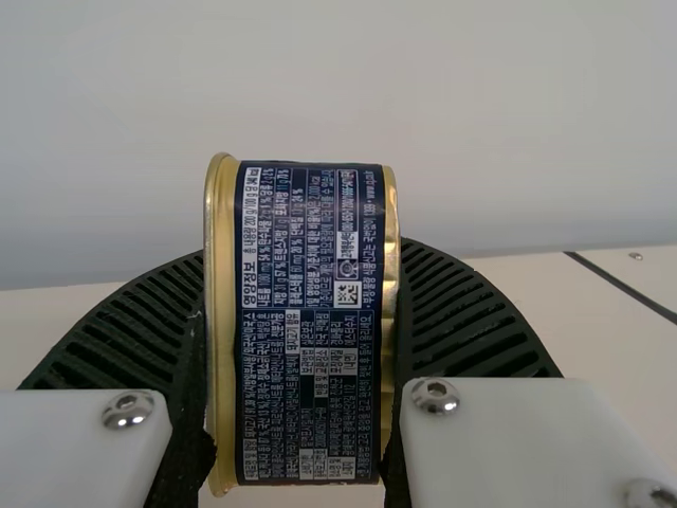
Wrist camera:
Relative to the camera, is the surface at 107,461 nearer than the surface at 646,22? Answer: Yes
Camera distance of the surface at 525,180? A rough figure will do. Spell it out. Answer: Four hundred forty-four millimetres
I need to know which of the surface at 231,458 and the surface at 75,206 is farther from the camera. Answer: The surface at 75,206
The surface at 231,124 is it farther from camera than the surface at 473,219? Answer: No
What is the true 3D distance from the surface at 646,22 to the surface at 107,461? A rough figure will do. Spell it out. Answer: Five hundred eight millimetres
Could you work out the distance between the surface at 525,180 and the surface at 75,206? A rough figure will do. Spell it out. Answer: Four hundred thirty-one millimetres
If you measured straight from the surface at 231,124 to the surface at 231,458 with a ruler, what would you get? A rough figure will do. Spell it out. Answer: Two hundred seventy-eight millimetres
